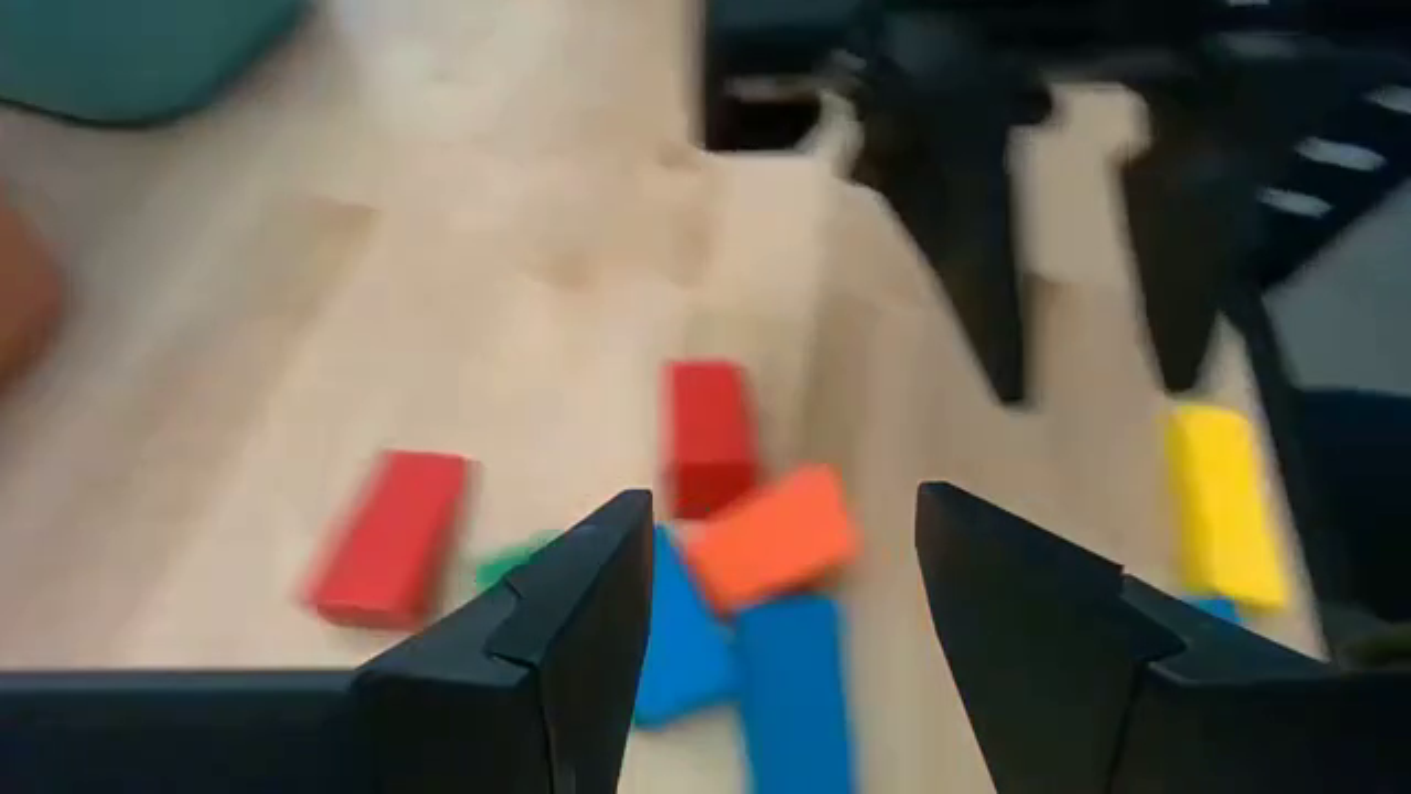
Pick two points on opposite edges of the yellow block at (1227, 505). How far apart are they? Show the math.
Actual size ≈ 2.9 cm
Endpoints: (1180, 516), (1262, 498)
Size in pixels = sqrt((1262 - 1180)^2 + (516 - 498)^2) = 84 px
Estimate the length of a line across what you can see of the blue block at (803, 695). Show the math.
Actual size ≈ 2.9 cm
Endpoints: (742, 701), (843, 692)
Size in pixels = sqrt((843 - 742)^2 + (701 - 692)^2) = 101 px
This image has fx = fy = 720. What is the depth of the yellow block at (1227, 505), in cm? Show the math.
Distance from the camera = focal length * actual size / size in pixels = 720 * 2.9 / 84 = 24.9 cm
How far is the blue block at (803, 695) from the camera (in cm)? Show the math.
Distance from the camera = focal length * actual size / size in pixels = 720 * 2.9 / 101 = 20.7 cm
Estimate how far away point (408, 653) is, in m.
0.060
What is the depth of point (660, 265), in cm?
29.8
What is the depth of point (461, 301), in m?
0.279
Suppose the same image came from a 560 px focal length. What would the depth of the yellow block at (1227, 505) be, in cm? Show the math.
Distance from the camera = focal length * actual size / size in pixels = 560 * 2.9 / 84 = 19.3 cm
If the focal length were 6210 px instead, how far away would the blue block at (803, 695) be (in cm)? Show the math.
Distance from the camera = focal length * actual size / size in pixels = 6210 * 2.9 / 101 = 178.3 cm
